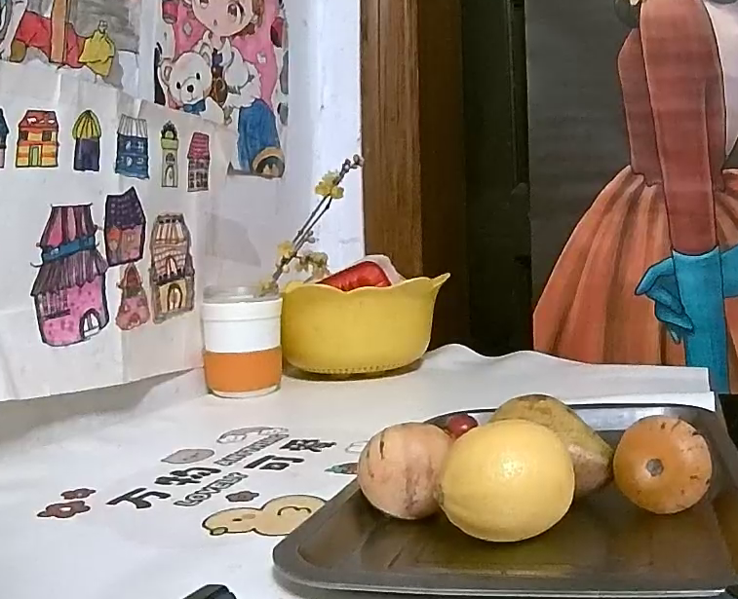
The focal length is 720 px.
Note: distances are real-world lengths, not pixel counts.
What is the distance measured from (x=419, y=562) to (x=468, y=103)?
92.9 centimetres

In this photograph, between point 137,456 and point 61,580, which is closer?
point 61,580

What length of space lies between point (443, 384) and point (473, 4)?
685 mm

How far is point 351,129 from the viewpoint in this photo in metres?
0.961

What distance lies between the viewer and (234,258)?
0.803 m

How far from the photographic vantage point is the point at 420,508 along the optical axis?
1.100 feet

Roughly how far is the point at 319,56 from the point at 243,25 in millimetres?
181

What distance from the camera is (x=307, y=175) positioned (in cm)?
96.0

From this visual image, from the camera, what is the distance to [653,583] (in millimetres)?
225

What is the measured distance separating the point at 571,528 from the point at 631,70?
89.7cm

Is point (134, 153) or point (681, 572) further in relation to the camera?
point (134, 153)

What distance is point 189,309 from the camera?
0.719m

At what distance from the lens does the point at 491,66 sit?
1.099 m

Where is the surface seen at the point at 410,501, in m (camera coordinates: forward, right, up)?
(0.333, 0.019, -0.094)

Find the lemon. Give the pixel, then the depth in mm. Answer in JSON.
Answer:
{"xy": [508, 481], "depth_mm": 294}

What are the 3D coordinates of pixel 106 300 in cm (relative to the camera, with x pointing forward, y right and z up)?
(59.8, -22.4, 0.5)

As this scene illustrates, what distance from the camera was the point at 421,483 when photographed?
0.332m

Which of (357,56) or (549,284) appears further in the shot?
(549,284)

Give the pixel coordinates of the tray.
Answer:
(527,574)
